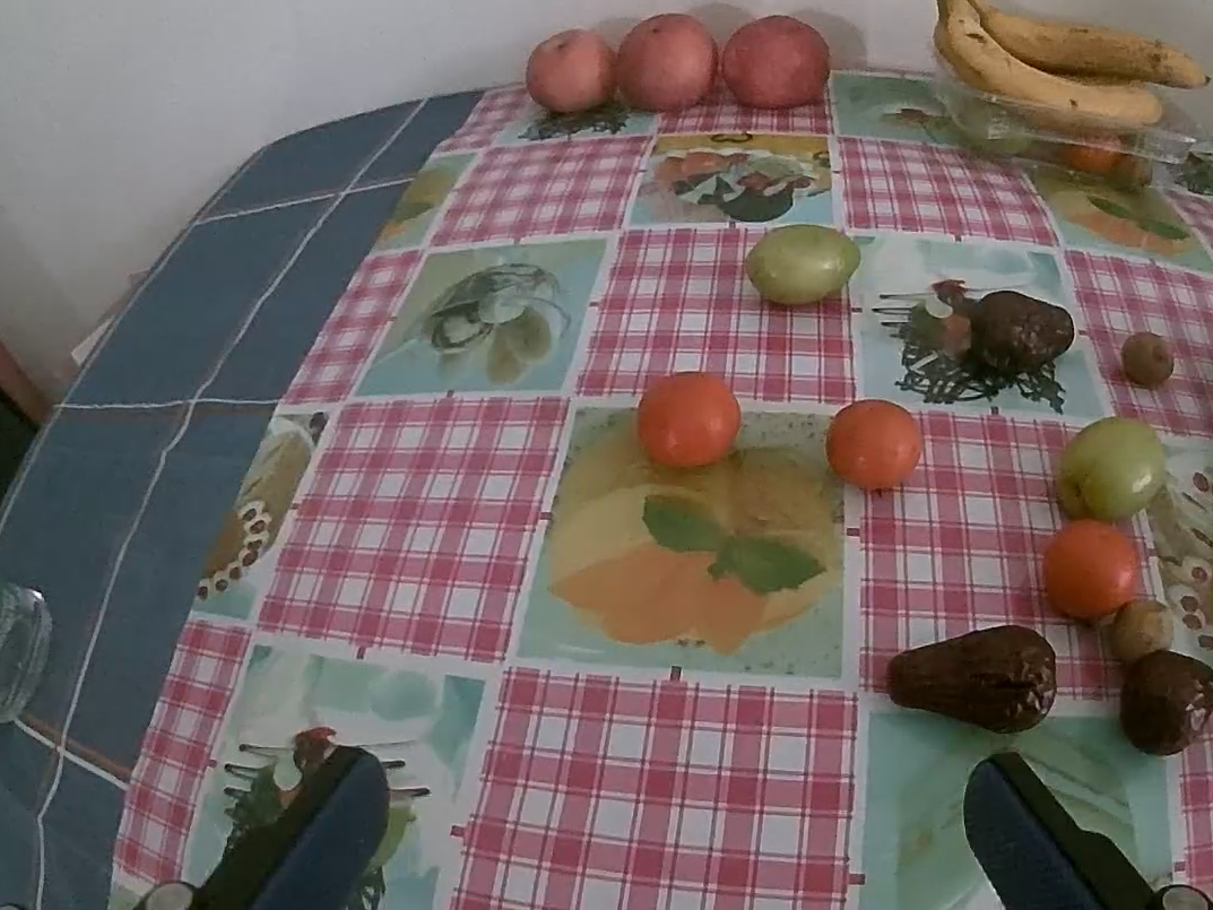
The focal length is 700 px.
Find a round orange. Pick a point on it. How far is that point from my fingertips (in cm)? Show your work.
Where the fingertips would meet: at (669, 729), depth ≈ 13.1 cm
Round orange: at (874, 440), depth ≈ 24.4 cm
Ahead = object depth - fingertip depth = 24.4 - 13.1 = 11.3 cm
Right of the fingertips ≈ 7.4 cm
Down from the fingertips ≈ -7.4 cm
Total distance = sqrt(ahead^2 + right^2 + down^2) = sqrt(11.3^2 + 7.4^2 + (-7.4)^2) = 15.4 cm
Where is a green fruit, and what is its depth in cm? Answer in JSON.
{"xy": [1112, 465], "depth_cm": 22.0}
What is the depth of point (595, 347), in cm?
32.0
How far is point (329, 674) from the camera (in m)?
0.25
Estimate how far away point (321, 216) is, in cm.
43.7
